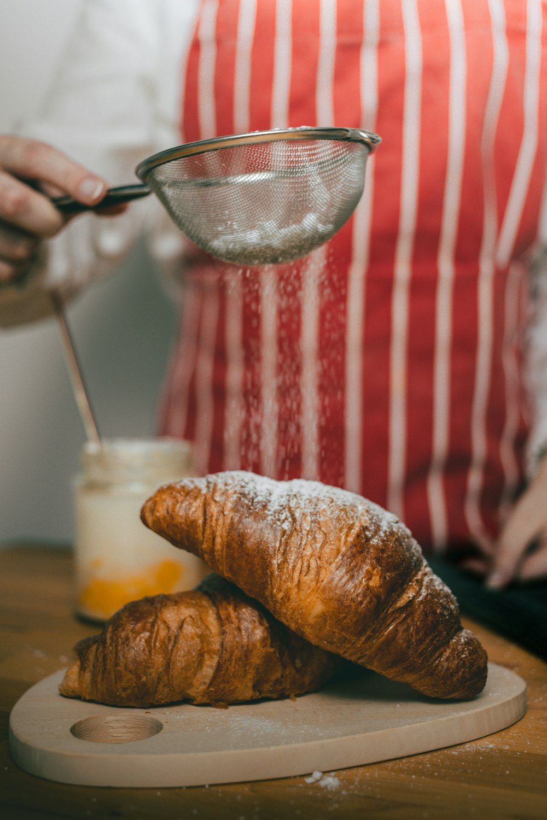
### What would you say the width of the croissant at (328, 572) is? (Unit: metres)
0.066 metres

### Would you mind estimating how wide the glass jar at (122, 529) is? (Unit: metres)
0.079 metres

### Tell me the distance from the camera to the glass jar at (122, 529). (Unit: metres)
0.642 metres

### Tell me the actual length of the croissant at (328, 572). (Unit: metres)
0.163 metres

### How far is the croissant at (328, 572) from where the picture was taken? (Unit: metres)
0.495 metres

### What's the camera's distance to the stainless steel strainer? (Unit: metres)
0.562 metres

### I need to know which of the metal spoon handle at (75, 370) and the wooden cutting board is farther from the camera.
The metal spoon handle

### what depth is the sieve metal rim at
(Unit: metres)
0.519 metres

